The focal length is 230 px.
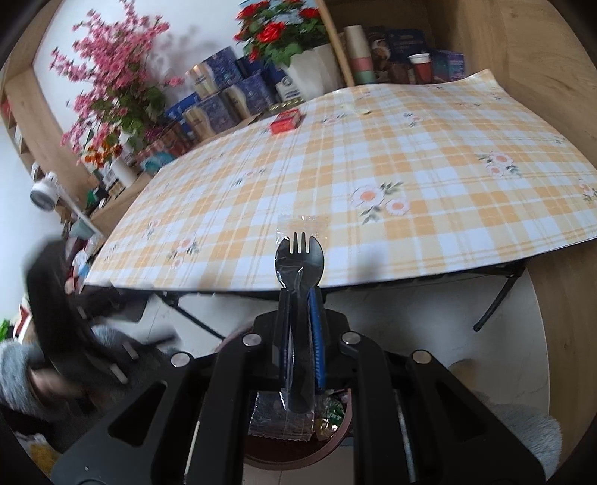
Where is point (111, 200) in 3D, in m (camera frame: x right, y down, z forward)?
(-1.260, -0.258, 1.149)

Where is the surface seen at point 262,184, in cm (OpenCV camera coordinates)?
(-5.7, -8.6, 35.0)

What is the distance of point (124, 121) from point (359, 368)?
137.7 centimetres

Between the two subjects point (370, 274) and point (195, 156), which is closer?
point (370, 274)

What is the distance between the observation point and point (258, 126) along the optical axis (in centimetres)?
59.3

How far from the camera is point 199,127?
0.86 m

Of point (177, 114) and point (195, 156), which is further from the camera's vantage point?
point (177, 114)

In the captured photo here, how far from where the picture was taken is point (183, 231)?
353mm

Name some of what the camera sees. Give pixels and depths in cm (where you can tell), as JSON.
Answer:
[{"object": "orange checked cloth", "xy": [373, 157], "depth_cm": 29.7}, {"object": "small red box", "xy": [286, 121], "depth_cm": 46.5}, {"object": "clear plastic sleeve", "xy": [299, 254]}, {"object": "bin", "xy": [338, 440]}]

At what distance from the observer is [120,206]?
3.470ft

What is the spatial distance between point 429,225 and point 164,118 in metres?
1.25

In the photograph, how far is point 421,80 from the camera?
1.616 feet

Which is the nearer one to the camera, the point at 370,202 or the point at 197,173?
the point at 370,202

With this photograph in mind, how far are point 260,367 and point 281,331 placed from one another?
0.062 feet

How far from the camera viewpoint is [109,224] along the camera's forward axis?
4.045ft

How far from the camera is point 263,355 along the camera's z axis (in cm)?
7.7

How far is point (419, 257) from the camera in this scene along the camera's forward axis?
0.586ft

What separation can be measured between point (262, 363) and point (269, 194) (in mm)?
274
